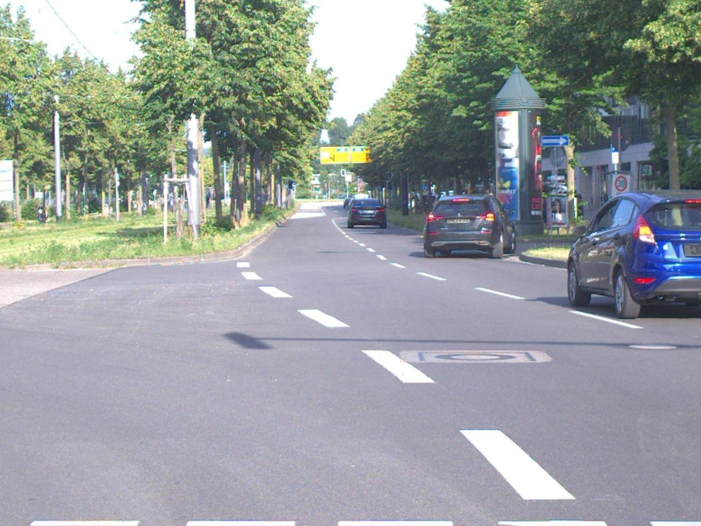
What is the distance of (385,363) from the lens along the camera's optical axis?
17024 mm

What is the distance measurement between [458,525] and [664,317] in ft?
43.8

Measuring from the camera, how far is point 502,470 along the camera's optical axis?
10917mm

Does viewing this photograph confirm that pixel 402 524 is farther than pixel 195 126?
No

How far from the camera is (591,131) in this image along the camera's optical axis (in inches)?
2714

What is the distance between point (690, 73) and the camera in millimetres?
39154

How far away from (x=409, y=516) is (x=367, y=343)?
9.75 metres

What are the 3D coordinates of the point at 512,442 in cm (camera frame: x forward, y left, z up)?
(1194, -96, -105)

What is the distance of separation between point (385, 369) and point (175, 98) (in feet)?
108

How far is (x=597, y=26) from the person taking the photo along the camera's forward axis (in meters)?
48.1

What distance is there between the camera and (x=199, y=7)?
59.3 metres

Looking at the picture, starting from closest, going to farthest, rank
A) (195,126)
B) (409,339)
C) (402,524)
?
1. (402,524)
2. (409,339)
3. (195,126)

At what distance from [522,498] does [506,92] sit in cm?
6056

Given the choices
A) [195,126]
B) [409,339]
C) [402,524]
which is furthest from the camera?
[195,126]

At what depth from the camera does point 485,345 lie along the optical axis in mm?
19074

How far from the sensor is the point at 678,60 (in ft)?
129

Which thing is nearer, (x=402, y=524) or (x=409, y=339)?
(x=402, y=524)

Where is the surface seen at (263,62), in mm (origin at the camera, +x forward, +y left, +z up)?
(59427, 2570, 5884)

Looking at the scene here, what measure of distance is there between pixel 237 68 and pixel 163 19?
2.56 m

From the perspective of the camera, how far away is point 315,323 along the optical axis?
22089 millimetres

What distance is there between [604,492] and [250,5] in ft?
159

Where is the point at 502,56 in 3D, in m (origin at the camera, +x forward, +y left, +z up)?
(67.27, -5.06, 6.85)
